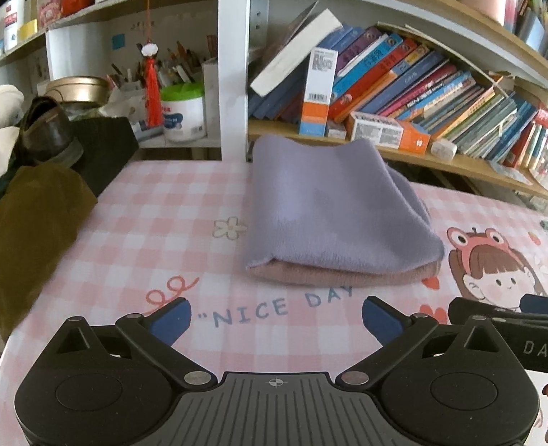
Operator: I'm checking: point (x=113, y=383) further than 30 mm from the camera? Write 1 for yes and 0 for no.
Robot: 1
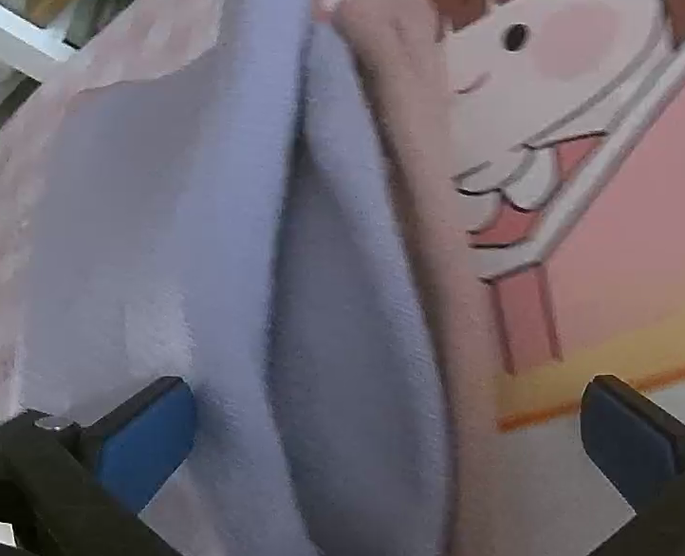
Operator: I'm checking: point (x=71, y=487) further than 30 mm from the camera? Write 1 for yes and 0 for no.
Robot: 1
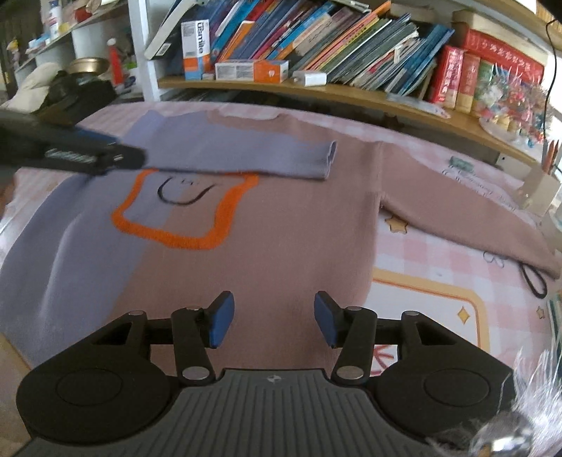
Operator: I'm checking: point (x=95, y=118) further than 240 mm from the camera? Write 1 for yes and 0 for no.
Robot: 1
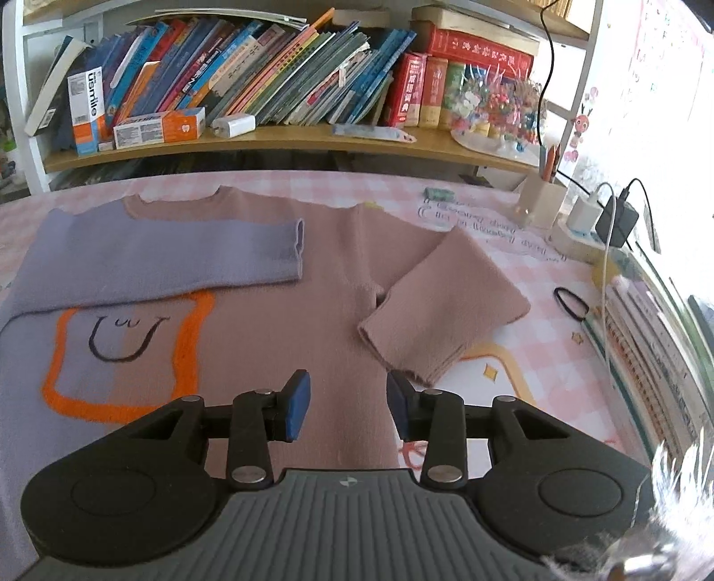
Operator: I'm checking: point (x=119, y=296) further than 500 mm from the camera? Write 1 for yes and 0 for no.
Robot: 0
